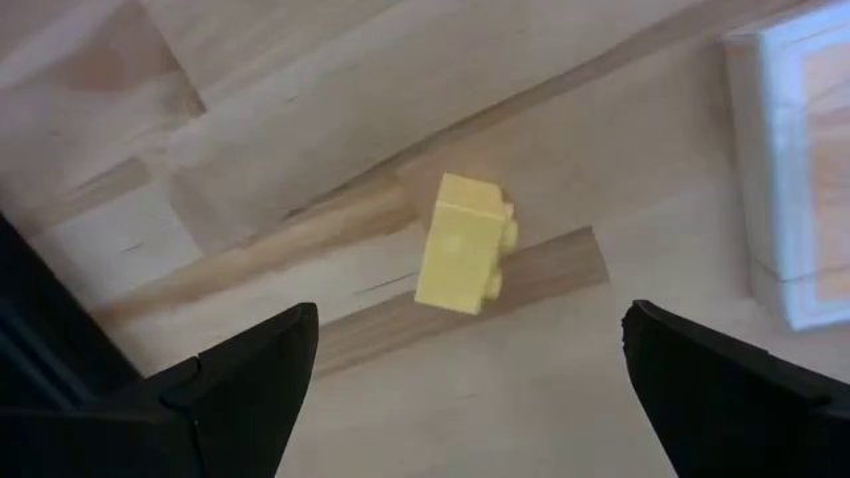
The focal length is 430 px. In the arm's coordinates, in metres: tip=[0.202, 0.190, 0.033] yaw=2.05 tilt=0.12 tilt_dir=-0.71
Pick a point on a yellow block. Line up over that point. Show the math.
Yellow block: at (473, 225)
Where the gripper would land: (470, 286)
Offset right in the image ≈ 0.000 m
Offset up in the image ≈ 0.019 m
Image right, in the arm's axes = (cos(yaw), sin(yaw)) = (cos(2.05), sin(2.05)) = (-0.461, 0.887)
Image up, in the arm's axes = (-sin(yaw), cos(yaw)) = (-0.887, -0.461)
Move = offset right × image right + offset up × image up = 0.000 × (-0.461, 0.887) + 0.019 × (-0.887, -0.461) = (-0.017, -0.009) m
New position = tip + move = (0.202, 0.190) + (-0.017, -0.009) = (0.185, 0.181) m
Length of the move = √((-0.017)² + (-0.009)²) = 0.019 m
Lined up before moving (within 0.02 m)? 0.019 < 0.02, so yes
